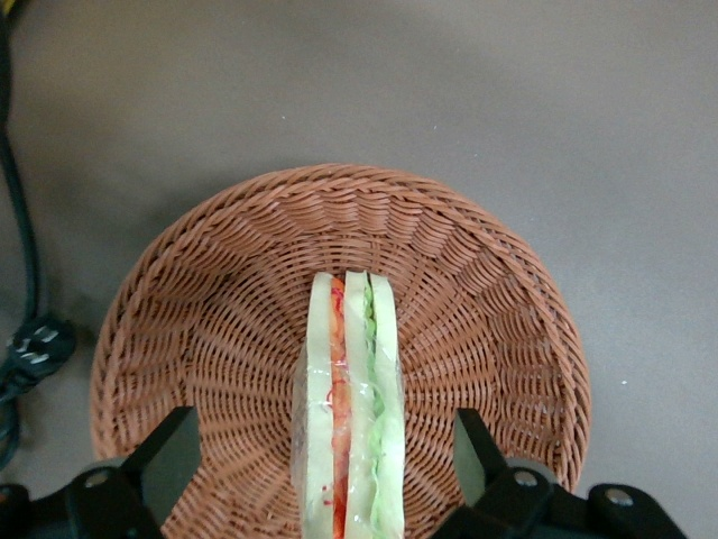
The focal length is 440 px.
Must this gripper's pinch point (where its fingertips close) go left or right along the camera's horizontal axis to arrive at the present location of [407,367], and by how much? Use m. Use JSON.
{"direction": "right", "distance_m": 0.042}

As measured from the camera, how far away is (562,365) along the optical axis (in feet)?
0.805

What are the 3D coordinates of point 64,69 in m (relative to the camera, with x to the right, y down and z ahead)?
(-0.199, -0.138, 0.290)

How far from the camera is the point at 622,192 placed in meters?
0.295

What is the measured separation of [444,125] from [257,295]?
170 mm

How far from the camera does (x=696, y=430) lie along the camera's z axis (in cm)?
30.8

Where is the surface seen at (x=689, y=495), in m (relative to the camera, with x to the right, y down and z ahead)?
(0.235, 0.158, 0.312)

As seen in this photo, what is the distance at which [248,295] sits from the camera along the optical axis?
292mm

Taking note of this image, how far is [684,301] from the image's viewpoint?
0.301m

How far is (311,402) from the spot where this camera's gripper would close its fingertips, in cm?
5.6

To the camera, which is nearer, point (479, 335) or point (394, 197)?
point (394, 197)

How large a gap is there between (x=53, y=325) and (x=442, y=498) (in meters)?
0.286

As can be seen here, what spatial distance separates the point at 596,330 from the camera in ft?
0.993

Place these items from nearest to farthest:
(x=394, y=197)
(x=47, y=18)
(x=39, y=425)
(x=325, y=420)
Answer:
(x=325, y=420)
(x=394, y=197)
(x=47, y=18)
(x=39, y=425)

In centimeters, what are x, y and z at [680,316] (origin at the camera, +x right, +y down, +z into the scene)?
(22.2, 2.8, 30.2)

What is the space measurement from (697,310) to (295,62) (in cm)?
32.5

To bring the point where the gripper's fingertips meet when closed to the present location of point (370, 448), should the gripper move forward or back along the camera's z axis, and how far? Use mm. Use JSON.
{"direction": "forward", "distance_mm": 46}

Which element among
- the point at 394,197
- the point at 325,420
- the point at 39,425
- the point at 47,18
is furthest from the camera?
the point at 39,425

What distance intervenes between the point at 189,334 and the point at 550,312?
0.754 feet

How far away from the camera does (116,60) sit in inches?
11.39

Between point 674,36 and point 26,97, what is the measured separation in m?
0.435

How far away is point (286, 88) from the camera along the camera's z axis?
11.44 inches

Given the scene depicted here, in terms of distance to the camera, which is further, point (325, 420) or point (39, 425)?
point (39, 425)

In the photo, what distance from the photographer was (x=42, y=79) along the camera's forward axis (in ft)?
0.953

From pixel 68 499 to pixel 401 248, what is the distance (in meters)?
0.223

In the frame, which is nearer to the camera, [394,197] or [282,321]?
[394,197]

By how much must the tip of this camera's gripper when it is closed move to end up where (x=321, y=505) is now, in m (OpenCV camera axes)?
(-0.006, 0.049, 0.028)
